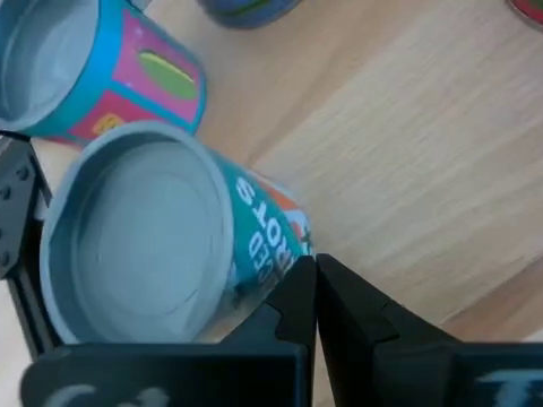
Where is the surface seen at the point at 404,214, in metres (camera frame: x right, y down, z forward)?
(0.047, 0.004, 0.128)

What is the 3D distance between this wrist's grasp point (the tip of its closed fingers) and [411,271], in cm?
3.8

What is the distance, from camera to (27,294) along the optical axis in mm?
228

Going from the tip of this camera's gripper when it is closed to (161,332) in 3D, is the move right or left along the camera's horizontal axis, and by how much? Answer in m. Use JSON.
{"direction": "left", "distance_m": 0.042}

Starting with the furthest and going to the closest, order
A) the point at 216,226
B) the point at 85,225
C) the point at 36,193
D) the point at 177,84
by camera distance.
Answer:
the point at 36,193 > the point at 177,84 > the point at 85,225 > the point at 216,226

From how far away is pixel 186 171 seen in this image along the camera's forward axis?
102mm

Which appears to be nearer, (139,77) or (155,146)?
(155,146)

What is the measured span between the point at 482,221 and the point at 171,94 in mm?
123

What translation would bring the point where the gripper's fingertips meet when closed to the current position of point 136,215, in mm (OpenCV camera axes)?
(-52, -17, 0)

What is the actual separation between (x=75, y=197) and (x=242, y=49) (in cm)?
10.2

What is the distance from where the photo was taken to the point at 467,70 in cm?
12.7

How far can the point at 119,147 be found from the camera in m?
0.109

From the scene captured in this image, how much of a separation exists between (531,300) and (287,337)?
12.6cm

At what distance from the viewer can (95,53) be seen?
0.116 m

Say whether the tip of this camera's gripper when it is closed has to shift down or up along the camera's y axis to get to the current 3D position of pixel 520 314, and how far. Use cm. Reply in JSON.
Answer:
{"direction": "down", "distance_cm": 2.3}

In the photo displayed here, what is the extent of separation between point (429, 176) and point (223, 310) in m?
0.084

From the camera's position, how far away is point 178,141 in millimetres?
101

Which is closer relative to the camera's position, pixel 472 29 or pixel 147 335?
pixel 147 335

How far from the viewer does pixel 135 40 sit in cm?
12.9

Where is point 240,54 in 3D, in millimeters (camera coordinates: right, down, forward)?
(-14, -69, 171)

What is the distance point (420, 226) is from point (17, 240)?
241mm

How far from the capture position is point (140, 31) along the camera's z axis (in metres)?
0.132

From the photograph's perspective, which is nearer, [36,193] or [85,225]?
[85,225]

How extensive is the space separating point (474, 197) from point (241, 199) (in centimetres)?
7.9

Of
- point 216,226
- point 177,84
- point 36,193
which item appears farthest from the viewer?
point 36,193

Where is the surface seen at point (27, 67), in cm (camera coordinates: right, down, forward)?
(-9.0, -5.0, 13.6)

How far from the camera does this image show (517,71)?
12.1 centimetres
